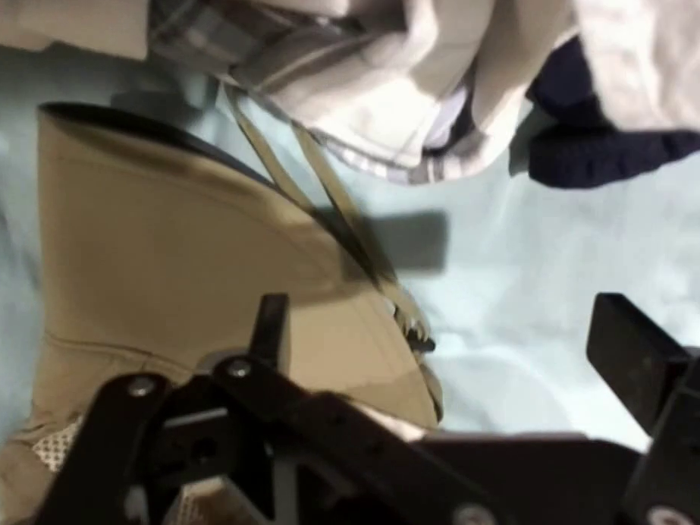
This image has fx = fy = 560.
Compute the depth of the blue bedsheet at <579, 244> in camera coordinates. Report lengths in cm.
It's roughly 26.0 centimetres from the lens.
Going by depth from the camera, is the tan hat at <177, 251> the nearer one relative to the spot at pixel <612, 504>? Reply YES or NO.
NO.
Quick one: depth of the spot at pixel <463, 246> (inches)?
Around 9.7 inches.
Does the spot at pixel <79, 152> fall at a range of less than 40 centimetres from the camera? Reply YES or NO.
YES.
